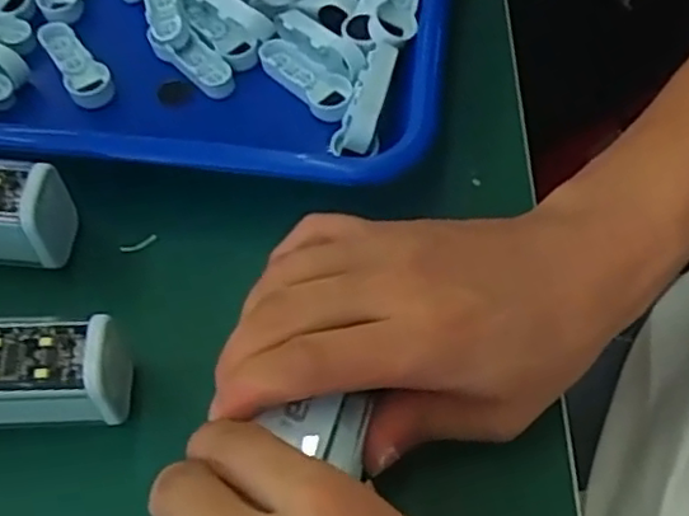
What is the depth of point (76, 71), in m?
0.338
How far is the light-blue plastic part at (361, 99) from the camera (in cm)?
32.0
